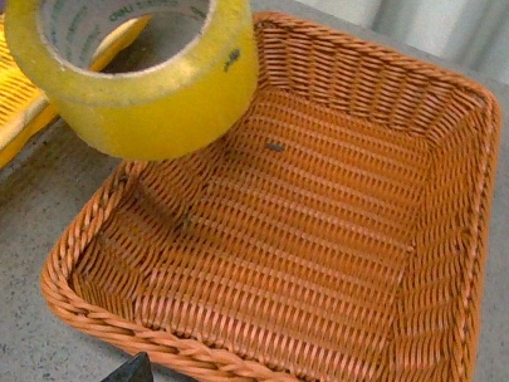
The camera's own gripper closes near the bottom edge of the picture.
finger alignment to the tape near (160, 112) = left 7.5 cm, then up 1.3 cm
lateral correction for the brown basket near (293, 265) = left
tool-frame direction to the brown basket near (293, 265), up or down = down
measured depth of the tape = 22.1 cm
